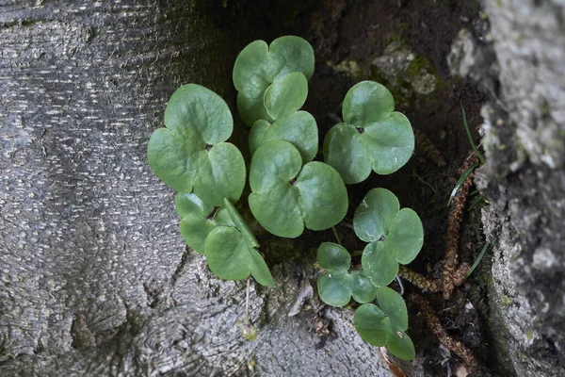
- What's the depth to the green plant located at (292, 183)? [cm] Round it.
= 27
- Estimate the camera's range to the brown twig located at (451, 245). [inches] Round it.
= 12
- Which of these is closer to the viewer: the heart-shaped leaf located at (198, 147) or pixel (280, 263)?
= heart-shaped leaf located at (198, 147)
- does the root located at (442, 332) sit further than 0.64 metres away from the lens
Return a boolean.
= False
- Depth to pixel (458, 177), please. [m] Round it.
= 0.31
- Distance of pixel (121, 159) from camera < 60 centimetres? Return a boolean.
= True
